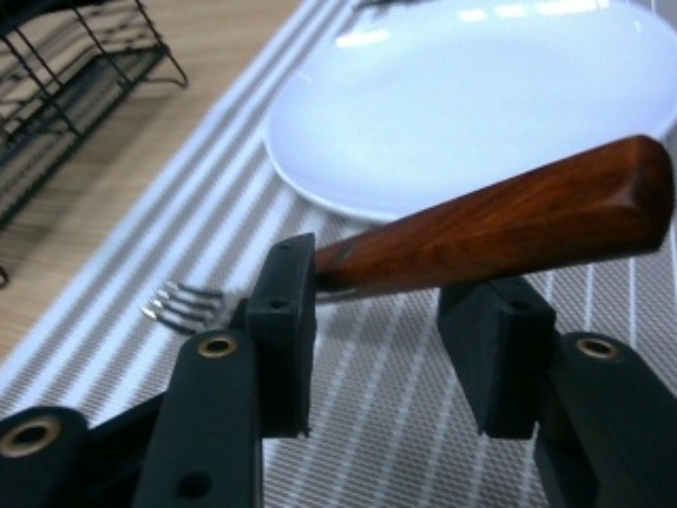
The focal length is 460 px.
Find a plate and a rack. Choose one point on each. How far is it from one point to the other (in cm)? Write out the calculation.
Plate: at (472, 89), depth ≈ 24.9 cm
Rack: at (58, 75), depth ≈ 46.9 cm
Offset in the image plane ≈ 37.0 cm
Depth offset = 46.9 − 24.9 = 22.0 cm
Total distance = √(offset in the image plane² + depth offset²) = √(37.0² + 22.0²) = 43.0 cm
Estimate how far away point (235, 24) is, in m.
0.43
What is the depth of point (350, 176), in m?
0.22
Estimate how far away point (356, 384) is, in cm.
16.0
